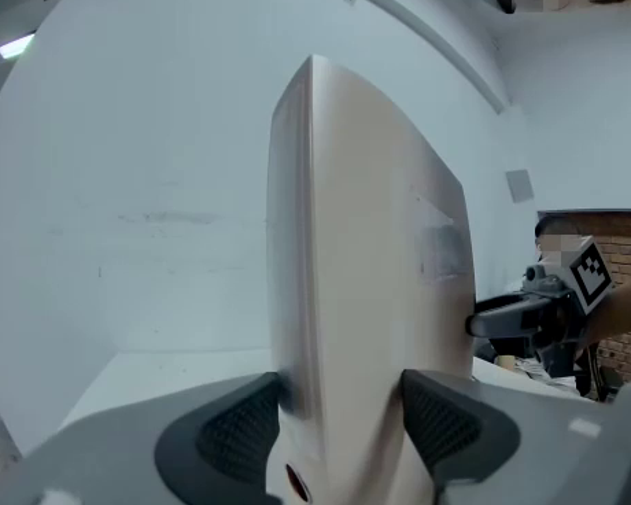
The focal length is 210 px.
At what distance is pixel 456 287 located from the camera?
12.7 cm

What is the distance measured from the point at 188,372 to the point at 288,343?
1.329 feet

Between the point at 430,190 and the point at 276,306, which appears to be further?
the point at 430,190

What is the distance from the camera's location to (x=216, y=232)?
42.2 centimetres

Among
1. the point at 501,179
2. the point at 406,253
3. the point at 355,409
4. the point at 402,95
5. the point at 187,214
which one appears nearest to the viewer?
the point at 355,409

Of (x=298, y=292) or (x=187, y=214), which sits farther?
(x=187, y=214)

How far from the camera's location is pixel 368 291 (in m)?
0.08

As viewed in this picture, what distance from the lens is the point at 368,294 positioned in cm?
8.1

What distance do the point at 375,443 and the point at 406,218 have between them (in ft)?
0.38

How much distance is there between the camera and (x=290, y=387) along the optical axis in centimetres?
7.3

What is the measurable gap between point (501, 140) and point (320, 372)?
175.9 cm

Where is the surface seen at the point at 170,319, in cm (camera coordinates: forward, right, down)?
(38.3, -30.6, 13.1)

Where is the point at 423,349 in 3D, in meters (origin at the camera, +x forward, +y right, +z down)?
(0.099, 0.060, 0.054)

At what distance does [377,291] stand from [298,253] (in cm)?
3.9

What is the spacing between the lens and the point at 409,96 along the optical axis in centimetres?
63.7

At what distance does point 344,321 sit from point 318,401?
0.100ft

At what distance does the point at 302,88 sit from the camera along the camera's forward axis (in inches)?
3.16

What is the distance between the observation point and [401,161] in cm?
10.5

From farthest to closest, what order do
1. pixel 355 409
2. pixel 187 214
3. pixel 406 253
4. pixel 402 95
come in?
1. pixel 402 95
2. pixel 187 214
3. pixel 406 253
4. pixel 355 409

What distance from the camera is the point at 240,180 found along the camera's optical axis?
0.44 m

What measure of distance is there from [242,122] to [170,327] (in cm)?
46.8

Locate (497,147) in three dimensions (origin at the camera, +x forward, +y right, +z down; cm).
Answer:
(95.8, 111.9, -70.7)

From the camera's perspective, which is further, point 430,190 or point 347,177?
point 430,190
